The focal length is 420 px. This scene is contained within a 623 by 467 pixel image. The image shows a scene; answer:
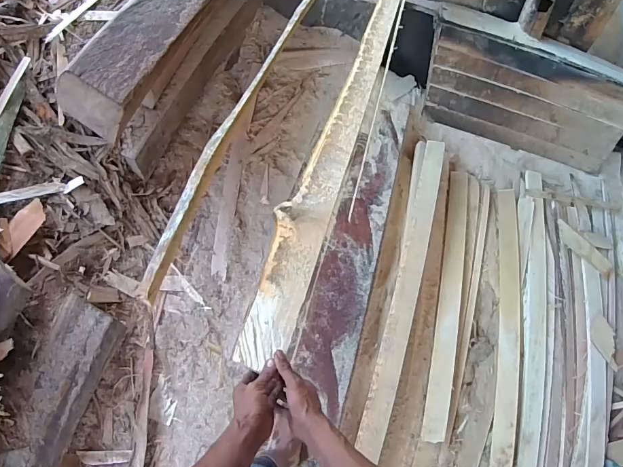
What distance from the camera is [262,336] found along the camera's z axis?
65.8 cm

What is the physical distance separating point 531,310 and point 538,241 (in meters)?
0.379

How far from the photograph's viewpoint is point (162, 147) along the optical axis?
159.8 centimetres

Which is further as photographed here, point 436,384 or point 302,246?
point 436,384

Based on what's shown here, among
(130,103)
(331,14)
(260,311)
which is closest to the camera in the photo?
(260,311)

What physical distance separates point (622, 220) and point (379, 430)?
5.901ft

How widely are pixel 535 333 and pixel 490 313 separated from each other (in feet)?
0.746

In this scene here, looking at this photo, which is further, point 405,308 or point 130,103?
point 405,308

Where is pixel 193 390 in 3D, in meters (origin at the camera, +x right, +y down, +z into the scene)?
(-0.406, 0.533, 1.306)

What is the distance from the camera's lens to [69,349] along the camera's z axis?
3.799 feet

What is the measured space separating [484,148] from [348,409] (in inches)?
63.55

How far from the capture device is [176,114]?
5.403ft

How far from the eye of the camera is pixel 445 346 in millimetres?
1608

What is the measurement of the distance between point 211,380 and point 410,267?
0.896m

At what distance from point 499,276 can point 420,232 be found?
45.5 cm

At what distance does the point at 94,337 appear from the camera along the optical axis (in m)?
1.206

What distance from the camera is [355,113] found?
2.945ft

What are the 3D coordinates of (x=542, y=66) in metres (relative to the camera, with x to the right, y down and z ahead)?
(1.083, -0.781, 1.634)

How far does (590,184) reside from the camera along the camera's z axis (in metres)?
2.033

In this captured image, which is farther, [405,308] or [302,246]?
[405,308]

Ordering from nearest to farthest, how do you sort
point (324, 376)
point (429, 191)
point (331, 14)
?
1. point (324, 376)
2. point (429, 191)
3. point (331, 14)

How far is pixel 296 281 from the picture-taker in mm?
703

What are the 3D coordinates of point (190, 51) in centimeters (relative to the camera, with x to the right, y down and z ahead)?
(-54.0, -76.0, 161.5)
